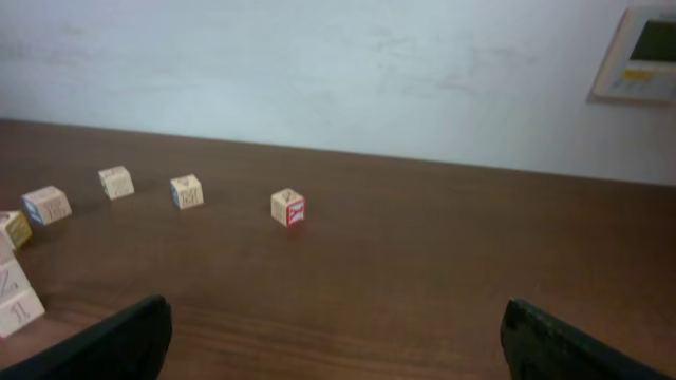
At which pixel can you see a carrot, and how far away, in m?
no carrot in view
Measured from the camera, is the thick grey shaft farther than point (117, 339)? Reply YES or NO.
not in this picture
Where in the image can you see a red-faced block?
(287, 207)
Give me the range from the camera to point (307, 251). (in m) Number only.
0.383
